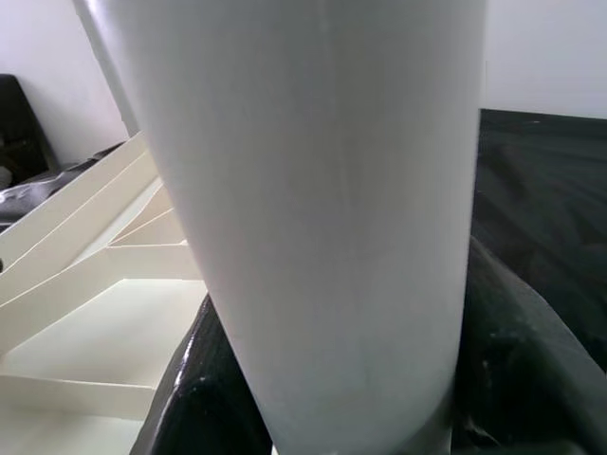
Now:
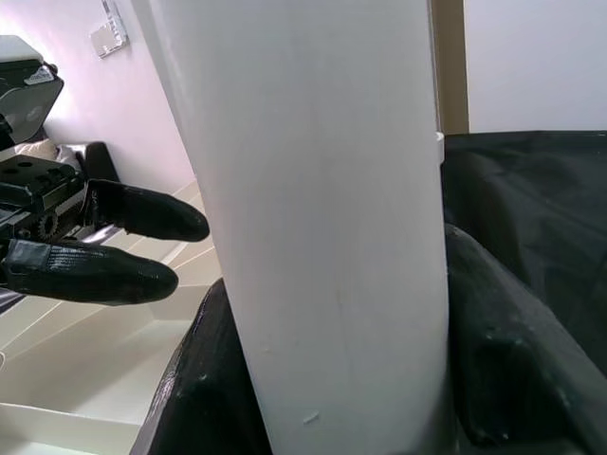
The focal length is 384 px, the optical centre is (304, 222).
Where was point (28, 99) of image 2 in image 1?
out of view
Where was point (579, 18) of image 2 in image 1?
out of view
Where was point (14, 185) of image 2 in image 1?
out of view
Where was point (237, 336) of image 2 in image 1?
on the gripper
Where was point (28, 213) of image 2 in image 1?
out of view
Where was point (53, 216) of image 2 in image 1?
out of view
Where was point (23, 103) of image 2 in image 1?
out of view
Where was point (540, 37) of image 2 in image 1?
out of view
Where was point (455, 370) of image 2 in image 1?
on the gripper
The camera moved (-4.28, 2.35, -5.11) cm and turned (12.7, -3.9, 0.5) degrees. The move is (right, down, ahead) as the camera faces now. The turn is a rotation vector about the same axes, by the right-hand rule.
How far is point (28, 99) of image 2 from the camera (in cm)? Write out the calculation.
Match in image 1: out of view, so can't triangulate
Depth by eye ≈ 15.8 cm
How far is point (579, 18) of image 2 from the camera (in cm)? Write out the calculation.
Match in image 1: out of view, so can't triangulate
Depth by eye ≈ 40.0 cm
